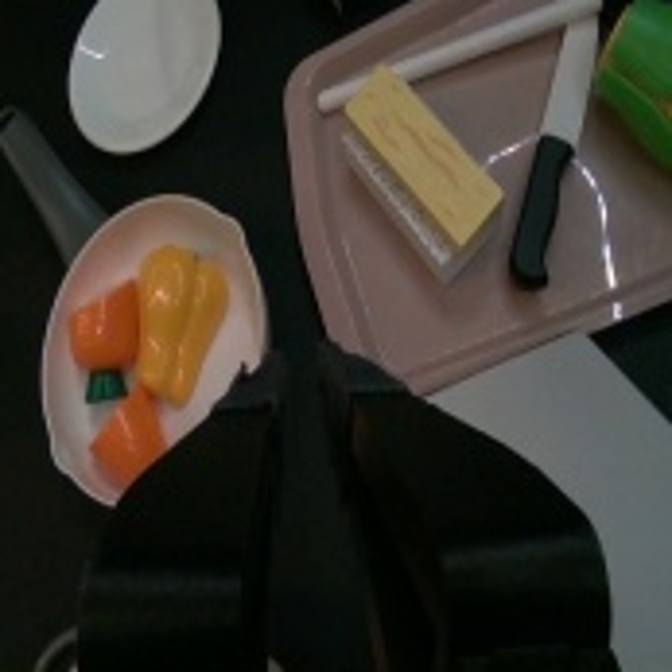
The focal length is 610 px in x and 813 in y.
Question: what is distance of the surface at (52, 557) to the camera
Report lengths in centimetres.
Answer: Looking through the camera, the surface at (52, 557) is about 31.7cm away.

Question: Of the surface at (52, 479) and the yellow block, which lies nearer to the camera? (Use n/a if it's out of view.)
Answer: Out of the surface at (52, 479) and the yellow block, closest to the camera is the yellow block.

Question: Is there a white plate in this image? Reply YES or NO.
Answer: YES.

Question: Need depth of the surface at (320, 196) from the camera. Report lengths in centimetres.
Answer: The distance between the lens and the surface at (320, 196) is 32.3cm.

